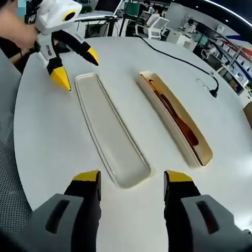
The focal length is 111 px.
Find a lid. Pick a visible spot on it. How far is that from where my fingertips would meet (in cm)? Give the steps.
Where the fingertips would meet: pixel (139, 167), depth: about 12.8 cm
Lid: pixel (108, 126), depth: about 17.7 cm
Forward = object depth - fingertip depth = 17.7 - 12.8 = 4.9 cm
Right of the fingertips: about -4.5 cm
Down from the fingertips: about -5.0 cm
Total distance = sqrt(forward^2 + right^2 + down^2) = sqrt(4.9^2 + (-4.5)^2 + (-5.0)^2) = 8.3 cm
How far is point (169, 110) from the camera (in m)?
0.206
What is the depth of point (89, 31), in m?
1.508
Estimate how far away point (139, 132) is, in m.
0.183
